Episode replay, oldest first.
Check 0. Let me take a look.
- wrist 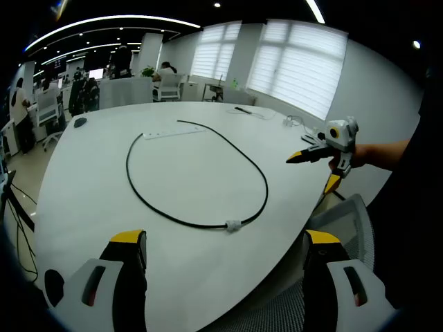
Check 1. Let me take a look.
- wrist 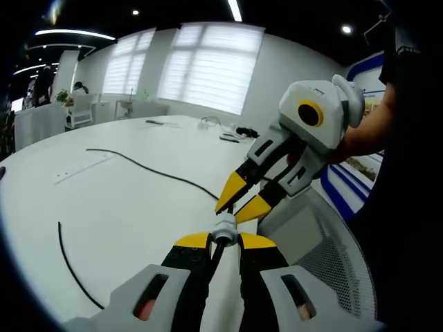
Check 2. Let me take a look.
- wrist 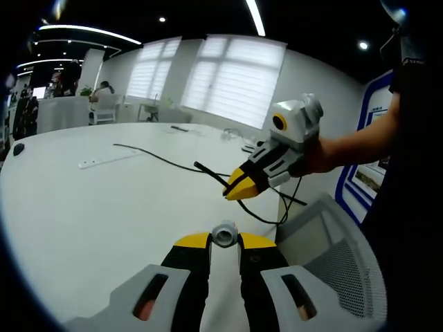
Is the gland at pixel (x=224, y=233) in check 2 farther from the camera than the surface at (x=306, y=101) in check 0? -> no
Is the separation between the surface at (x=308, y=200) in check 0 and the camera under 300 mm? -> no
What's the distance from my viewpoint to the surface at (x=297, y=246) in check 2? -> 284 mm
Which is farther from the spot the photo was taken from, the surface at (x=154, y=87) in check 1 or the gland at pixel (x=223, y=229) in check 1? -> the surface at (x=154, y=87) in check 1
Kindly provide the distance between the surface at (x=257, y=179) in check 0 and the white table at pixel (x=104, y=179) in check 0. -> 464 mm
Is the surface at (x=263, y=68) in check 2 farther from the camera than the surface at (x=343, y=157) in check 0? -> yes
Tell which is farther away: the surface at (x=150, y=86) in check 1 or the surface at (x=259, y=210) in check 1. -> the surface at (x=150, y=86) in check 1
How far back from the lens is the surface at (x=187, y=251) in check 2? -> 77 mm
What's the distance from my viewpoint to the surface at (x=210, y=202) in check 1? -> 410 mm
